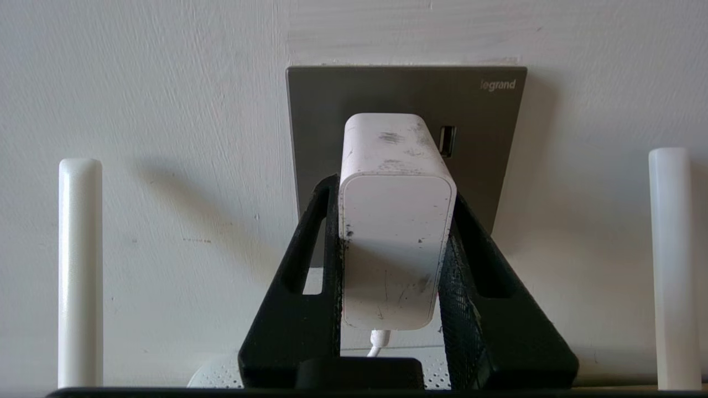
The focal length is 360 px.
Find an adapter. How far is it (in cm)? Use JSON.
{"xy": [395, 221], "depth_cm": 9.7}
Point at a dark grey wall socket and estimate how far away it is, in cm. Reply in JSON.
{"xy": [481, 122], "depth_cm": 13.6}
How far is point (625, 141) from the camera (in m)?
0.150
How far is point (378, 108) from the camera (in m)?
0.135
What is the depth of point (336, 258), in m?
0.095
